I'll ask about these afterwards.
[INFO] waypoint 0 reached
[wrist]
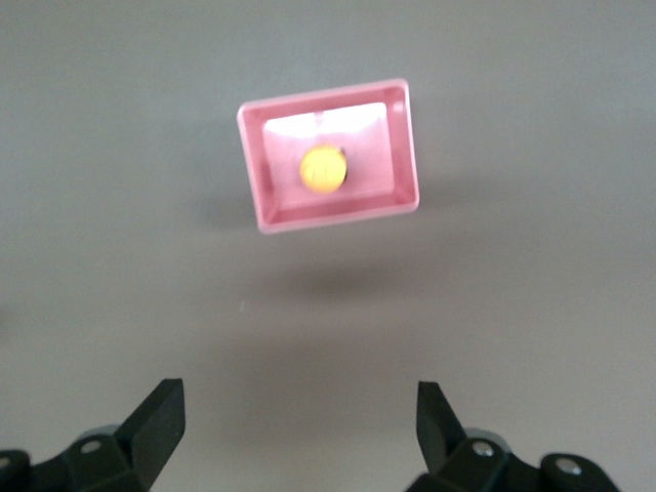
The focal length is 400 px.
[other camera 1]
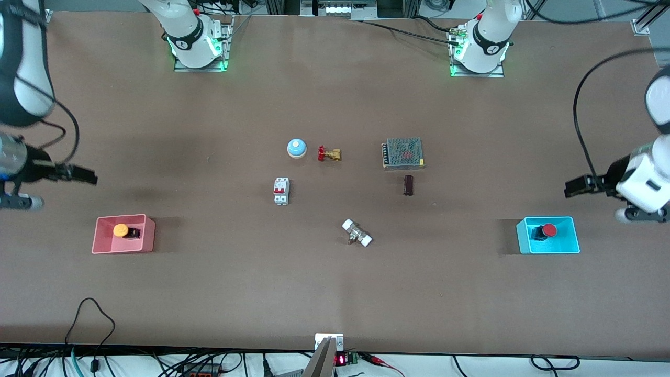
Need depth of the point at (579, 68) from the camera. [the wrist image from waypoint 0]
38.7 cm
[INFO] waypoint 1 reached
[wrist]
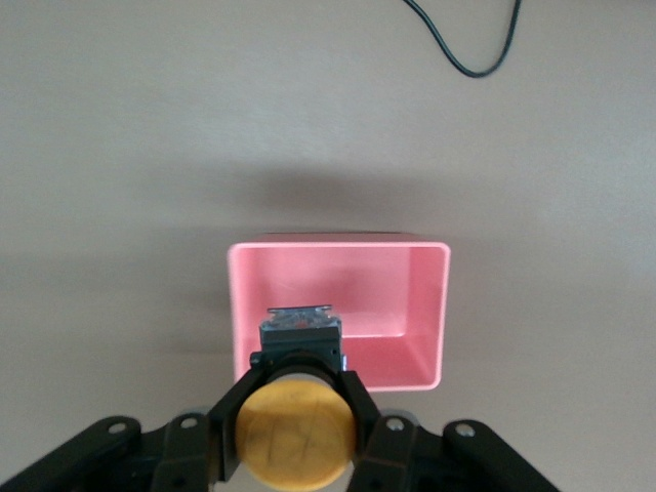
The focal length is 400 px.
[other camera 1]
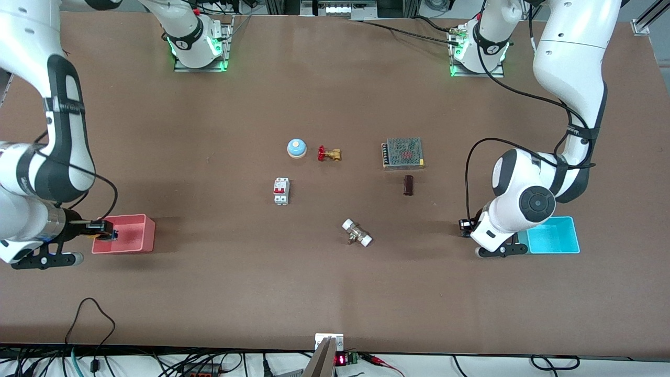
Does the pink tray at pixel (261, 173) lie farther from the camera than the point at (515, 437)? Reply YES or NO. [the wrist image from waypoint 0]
NO
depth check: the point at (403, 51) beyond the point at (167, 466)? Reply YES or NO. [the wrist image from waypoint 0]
NO
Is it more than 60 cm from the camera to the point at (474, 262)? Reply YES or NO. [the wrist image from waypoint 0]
NO
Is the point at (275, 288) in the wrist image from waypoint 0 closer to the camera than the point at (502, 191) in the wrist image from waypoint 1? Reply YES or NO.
NO
